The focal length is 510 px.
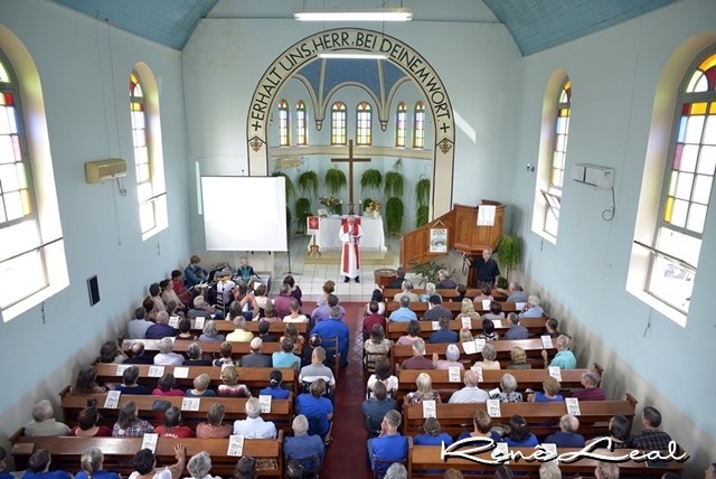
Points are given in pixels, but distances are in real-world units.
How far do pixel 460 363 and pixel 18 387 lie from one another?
4632 millimetres

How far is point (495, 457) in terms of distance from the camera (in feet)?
14.1

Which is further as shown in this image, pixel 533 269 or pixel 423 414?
pixel 533 269

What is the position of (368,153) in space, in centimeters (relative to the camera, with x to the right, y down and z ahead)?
(33, -267, 1602)

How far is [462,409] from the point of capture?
503cm

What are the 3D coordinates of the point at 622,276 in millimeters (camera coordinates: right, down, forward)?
(3213, 455, 6227)

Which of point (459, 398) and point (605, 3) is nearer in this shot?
point (459, 398)

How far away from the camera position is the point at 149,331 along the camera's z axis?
6664 mm

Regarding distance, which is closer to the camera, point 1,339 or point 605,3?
point 1,339

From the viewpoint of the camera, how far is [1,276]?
5.28m

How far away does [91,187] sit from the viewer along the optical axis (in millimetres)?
6656

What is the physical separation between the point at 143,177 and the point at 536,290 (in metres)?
7.24

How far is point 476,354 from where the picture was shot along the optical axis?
645 centimetres

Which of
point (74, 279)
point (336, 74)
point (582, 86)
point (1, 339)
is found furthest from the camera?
point (336, 74)

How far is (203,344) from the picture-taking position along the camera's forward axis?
639 cm

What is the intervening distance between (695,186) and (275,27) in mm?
7984

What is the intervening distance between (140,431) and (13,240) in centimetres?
263

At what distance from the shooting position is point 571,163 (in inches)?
310

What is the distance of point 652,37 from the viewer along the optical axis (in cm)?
575

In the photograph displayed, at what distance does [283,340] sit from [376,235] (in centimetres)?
698

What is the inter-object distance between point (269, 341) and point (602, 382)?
431cm

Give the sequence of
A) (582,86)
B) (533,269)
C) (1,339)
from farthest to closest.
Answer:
(533,269), (582,86), (1,339)

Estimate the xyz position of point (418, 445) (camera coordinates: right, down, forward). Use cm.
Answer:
(53, 180, 447)
